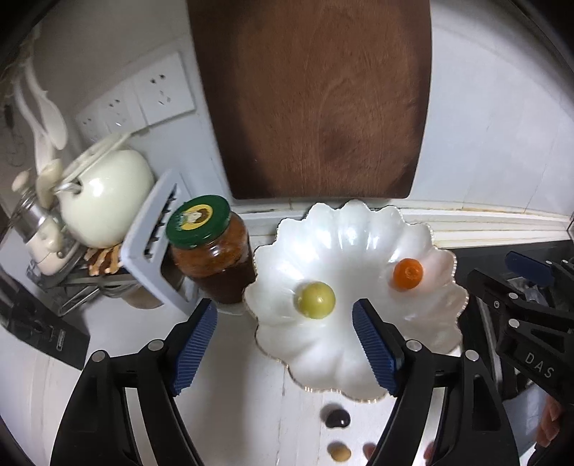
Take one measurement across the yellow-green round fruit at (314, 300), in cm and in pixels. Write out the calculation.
Real span ≈ 4.7 cm
Edge pixels: (314, 281), (314, 319)
Span in pixels = 319 − 281 = 38 px
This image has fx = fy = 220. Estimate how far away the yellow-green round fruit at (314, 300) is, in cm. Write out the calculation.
Depth = focal length × real span ÷ span in pixels = 220 × 4.7 ÷ 38 = 27.2 cm
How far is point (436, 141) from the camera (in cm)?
24.1
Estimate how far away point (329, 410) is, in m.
0.20
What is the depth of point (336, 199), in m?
0.34
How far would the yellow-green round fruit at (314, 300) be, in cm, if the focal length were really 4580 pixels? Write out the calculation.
Depth = focal length × real span ÷ span in pixels = 4580 × 4.7 ÷ 38 = 566.5 cm
